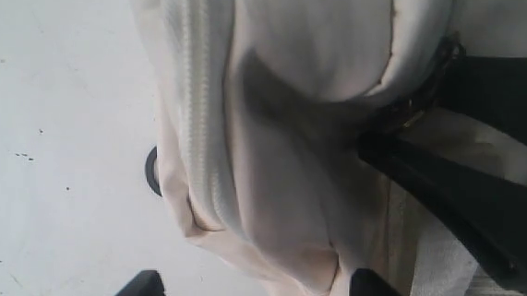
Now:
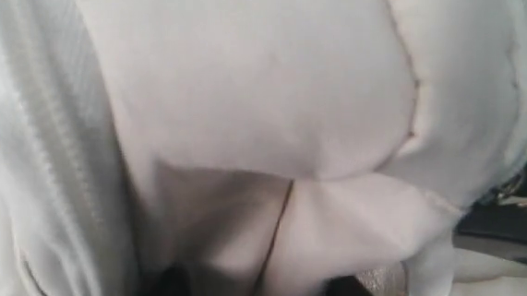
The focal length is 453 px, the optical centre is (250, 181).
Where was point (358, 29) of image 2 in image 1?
out of view
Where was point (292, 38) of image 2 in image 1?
out of view
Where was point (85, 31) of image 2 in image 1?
out of view
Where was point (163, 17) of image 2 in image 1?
out of view
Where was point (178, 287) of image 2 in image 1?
on the gripper
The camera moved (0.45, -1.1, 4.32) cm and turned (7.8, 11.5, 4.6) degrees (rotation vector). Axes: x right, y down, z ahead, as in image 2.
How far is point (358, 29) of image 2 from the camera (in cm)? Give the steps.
In image 1: out of view, so can't triangulate
Estimated depth ≈ 8.5 cm
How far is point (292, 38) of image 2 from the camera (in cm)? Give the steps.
In image 1: out of view, so can't triangulate
Estimated depth ≈ 8.6 cm
